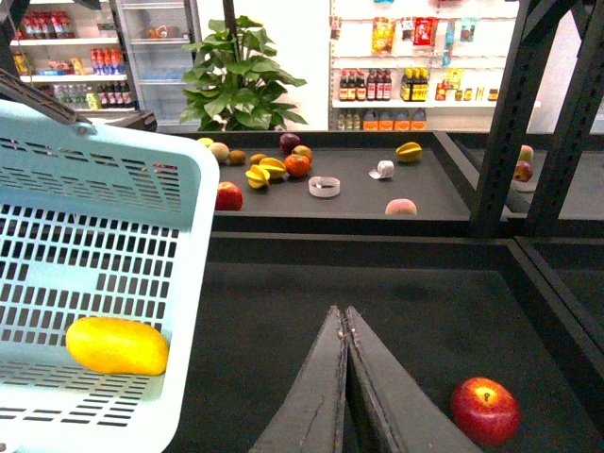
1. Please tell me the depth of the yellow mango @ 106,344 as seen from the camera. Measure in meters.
0.44
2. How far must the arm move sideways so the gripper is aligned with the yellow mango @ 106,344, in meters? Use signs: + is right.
-0.24
